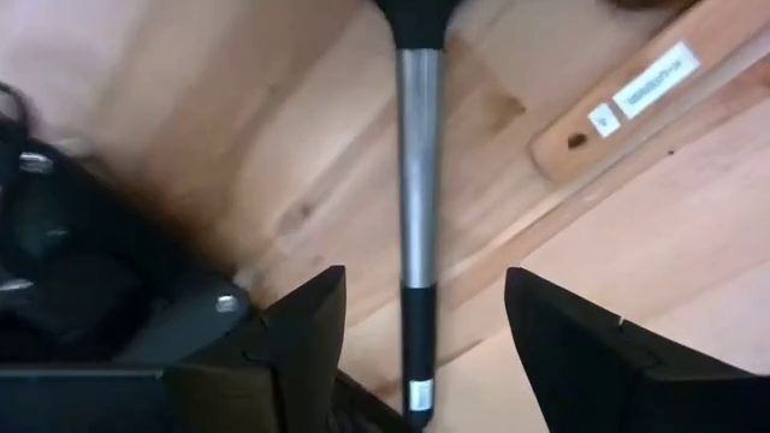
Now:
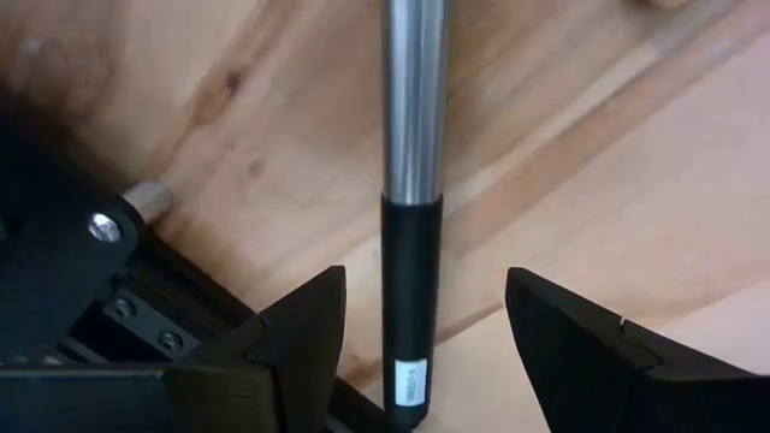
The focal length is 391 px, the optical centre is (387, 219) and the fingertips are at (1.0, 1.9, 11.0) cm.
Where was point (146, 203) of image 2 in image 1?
[247, 283]
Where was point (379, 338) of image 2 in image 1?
[399, 365]
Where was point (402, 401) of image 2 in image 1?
[415, 407]
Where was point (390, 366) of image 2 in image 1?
[406, 383]
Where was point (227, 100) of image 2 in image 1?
[301, 220]
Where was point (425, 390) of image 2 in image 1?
[431, 399]
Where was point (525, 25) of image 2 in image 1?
[483, 184]
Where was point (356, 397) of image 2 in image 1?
[382, 406]
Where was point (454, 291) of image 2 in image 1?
[448, 332]
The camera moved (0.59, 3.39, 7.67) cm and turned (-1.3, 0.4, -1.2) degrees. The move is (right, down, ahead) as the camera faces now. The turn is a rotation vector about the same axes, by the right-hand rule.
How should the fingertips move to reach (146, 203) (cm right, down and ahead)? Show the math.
Match in image 1: (247, 283)
Lens distortion: small
With the camera's turn undone = (247, 283) rotated by (1.3, -0.4, 1.2) degrees = (243, 271)
Shift in x = 243 - 146 = 97 px
Pixels from centre = 243 - 387 = -144 px
Depth = (focal length * move right - pixels from centre * move ahead) / shift = (391 * 0.59 - (-144) * 7.67) / 97 = (230.69 - (-1104.48)) / 97 = 1335.17 / 97 = 13.8 cm
Right of the camera: about -8.7 cm
Down from the camera: about -0.6 cm
Offset = (right, down, depth) - fingertips = (-8.7, -0.6, 13.8) - (1.0, 1.9, 11.0) = (-9.7, -2.5, 2.8) cm
Would the fingertips close on that exact spot? no
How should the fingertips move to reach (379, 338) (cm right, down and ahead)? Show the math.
Match in image 1: (399, 365)
Lens distortion: small
With the camera's turn undone = (399, 365) rotated by (1.3, -0.4, 1.2) degrees = (393, 355)
Shift in y = 355 - 338 = 17 px
Pixels from centre = 355 - 219 = 136 px
Depth = (focal length * move down - pixels from centre * move ahead) / shift = (391 * 3.39 - 136 * 7.67) / 17 = (1325.49 - 1043.12) / 17 = 282.37 / 17 = 16.6 cm
Right of the camera = (x - centre x) * depth / focal length = (379 - 387) * 16.6 / 391 = -0.3 cm
Down from the camera = (y - centre y) * depth / focal length = (338 - 219) * 16.6 / 391 = 5.1 cm
Offset = (right, down, depth) - fingertips = (-0.3, 5.1, 16.6) - (1.0, 1.9, 11.0) = (-1.3, 3.2, 5.6) cm
Would the fingertips close on that exact spot? no
